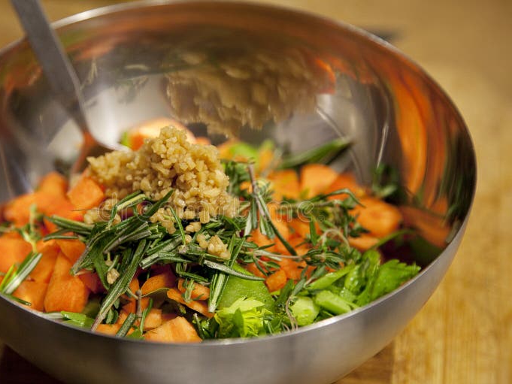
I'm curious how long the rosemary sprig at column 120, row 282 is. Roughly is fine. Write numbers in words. four centimetres
